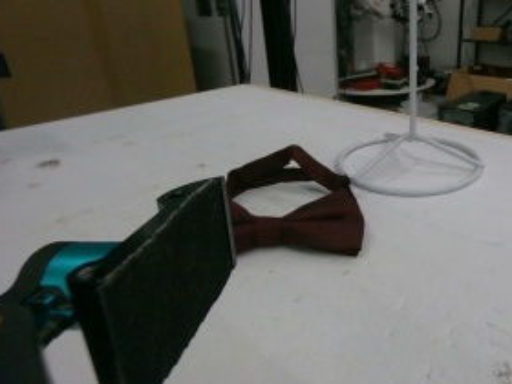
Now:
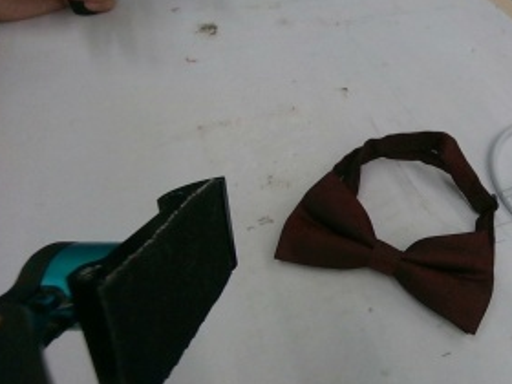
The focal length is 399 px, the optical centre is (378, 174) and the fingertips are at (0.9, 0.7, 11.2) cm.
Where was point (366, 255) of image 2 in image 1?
[252, 231]
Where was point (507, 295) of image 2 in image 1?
[379, 227]
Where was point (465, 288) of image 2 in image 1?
[340, 222]
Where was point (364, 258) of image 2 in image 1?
[251, 235]
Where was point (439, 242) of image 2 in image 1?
[309, 204]
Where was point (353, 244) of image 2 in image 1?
[238, 227]
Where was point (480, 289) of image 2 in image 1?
[353, 222]
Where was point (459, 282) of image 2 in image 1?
[335, 221]
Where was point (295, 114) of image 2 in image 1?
[159, 188]
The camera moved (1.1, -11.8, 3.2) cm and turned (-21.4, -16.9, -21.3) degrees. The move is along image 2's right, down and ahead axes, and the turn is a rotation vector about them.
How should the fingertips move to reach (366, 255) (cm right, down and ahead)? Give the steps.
Match in image 1: (252, 231)
Lens distortion: small
Corrected for the turn = (252, 231) rotated by (21.4, 16.9, 21.3) degrees = (386, 55)
Disparity in y = 55 - 255 = -200 px
Pixels from centre = 55 - 174 = -119 px
Depth = (focal length * move down - pixels from centre * move ahead) / disparity = (399 * (-11.8) - (-119) * 3.2) / (-200) = (-4708.2 - (-380.8)) / (-200) = -4327.4 / (-200) = 21.6 cm
Right of the camera = (x - centre x) * depth / focal length = (366 - 378) * 21.6 / 399 = -0.6 cm
Down from the camera = (y - centre y) * depth / focal length = (255 - 174) * 21.6 / 399 = 4.4 cm
Offset = (right, down, depth) - fingertips = (-0.6, 4.4, 21.6) - (0.9, 0.7, 11.2) = (-1.5, 3.7, 10.4) cm
Would the fingertips close on that exact spot? no
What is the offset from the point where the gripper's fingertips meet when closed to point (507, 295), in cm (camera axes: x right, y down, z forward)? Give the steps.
Match in image 1: (379, 227)
Lens distortion: small
Corrected for the turn = (379, 227) rotated by (21.4, 16.9, 21.3) degrees = (508, 97)
Disparity in y = 97 - 295 = -198 px
Pixels from centre = 97 - 174 = -77 px
Depth = (focal length * move down - pixels from centre * move ahead) / disparity = (399 * (-11.8) - (-77) * 3.2) / (-198) = (-4708.2 - (-246.4)) / (-198) = -4461.8 / (-198) = 22.5 cm
Right of the camera = (x - centre x) * depth / focal length = (507 - 378) * 22.5 / 399 = 7.3 cm
Down from the camera = (y - centre y) * depth / focal length = (295 - 174) * 22.5 / 399 = 6.8 cm
Offset = (right, down, depth) - fingertips = (7.3, 6.8, 22.5) - (0.9, 0.7, 11.2) = (6.4, 6.1, 11.3) cm
Would the fingertips close on that exact spot? no
